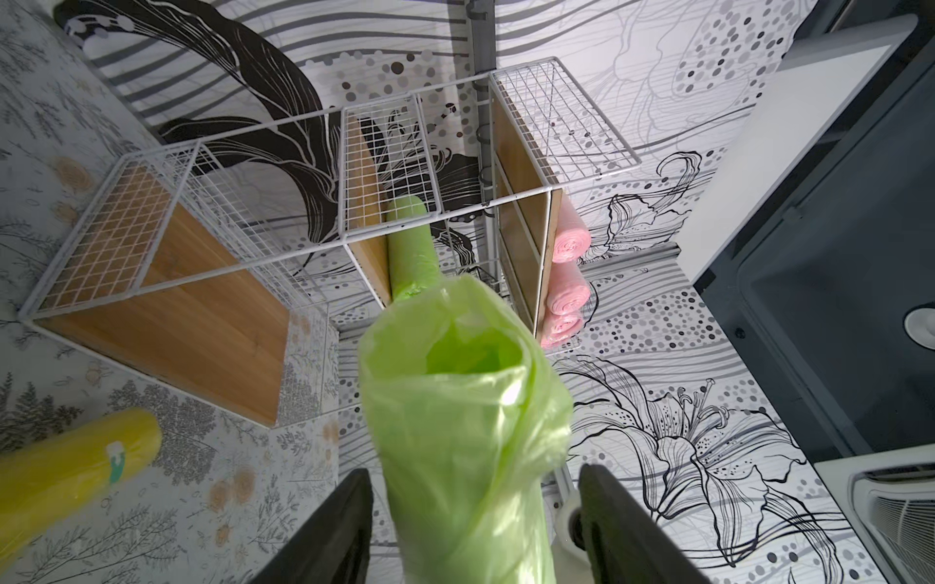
Prompt: Say whether the labelled green roll at pixel (410, 246) is left of the gripper. (Y/N)
Response: Y

Prompt: Q: lateral offset of the yellow roll at pixel (105, 445) from the end effector's fingertips.
Response: left 0.263 m

Prompt: If we only count the gripper's forward direction, how far is the yellow roll at pixel (105, 445) from the fingertips?
Response: roughly 0.102 m

Prompt: How far forward until the jaws are level with the labelled green roll at pixel (410, 246)?
Response: roughly 0.252 m

